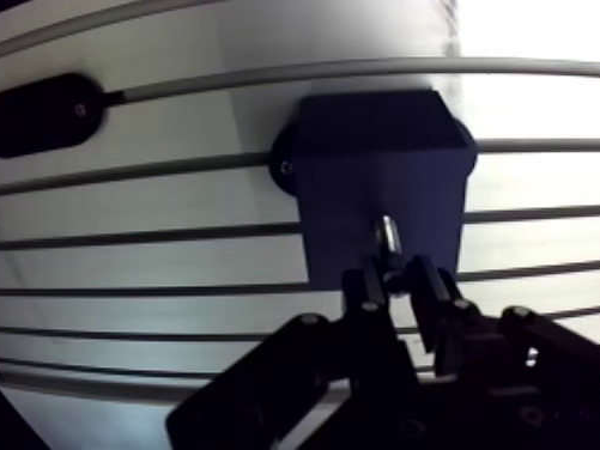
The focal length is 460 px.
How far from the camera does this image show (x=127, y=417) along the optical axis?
421mm

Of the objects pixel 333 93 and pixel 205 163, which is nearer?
pixel 333 93

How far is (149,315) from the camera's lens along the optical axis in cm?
35.0

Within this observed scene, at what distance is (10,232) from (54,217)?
5.4 cm

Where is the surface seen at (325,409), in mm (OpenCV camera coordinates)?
(22, 165, 387)

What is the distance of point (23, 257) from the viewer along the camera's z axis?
32.8 cm

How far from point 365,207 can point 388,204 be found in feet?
0.033

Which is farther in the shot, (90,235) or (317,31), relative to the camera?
(90,235)

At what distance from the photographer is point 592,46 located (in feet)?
0.693

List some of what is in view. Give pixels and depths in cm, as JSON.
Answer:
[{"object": "dark blue block", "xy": [377, 156], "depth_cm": 18.7}]

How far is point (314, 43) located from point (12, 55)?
0.192m

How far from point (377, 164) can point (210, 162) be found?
0.414 feet

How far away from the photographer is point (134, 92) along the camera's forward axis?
25.8cm

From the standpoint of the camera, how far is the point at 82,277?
0.333 metres

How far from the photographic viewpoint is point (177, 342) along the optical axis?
1.197ft

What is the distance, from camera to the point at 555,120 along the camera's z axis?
23.9 centimetres

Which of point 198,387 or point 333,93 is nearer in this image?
point 333,93

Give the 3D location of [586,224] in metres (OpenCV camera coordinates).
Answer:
(0.200, -0.001, 0.278)
